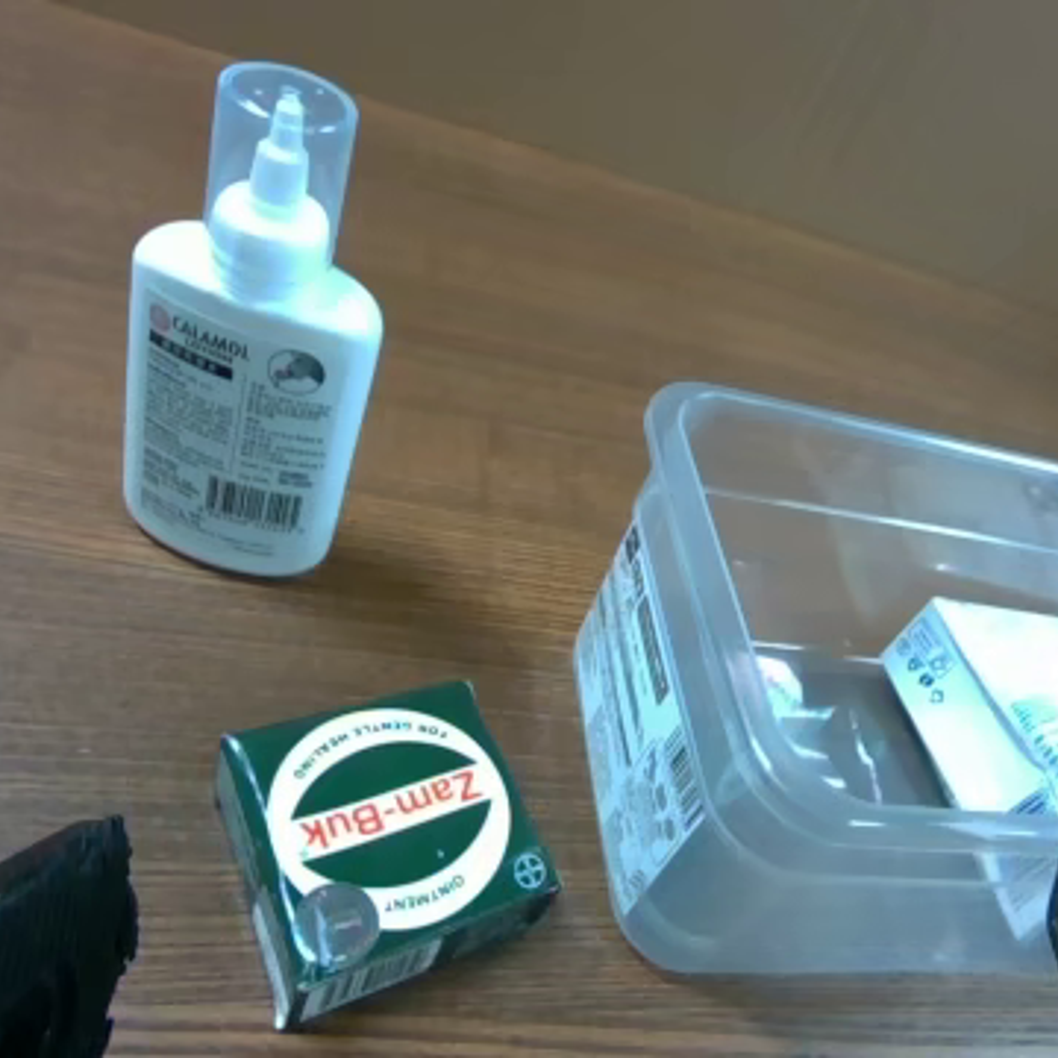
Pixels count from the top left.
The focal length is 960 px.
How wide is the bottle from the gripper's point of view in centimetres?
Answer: ~6.1 centimetres
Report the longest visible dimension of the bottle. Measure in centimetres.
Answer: ~13.5 centimetres
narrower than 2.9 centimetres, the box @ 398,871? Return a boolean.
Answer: false
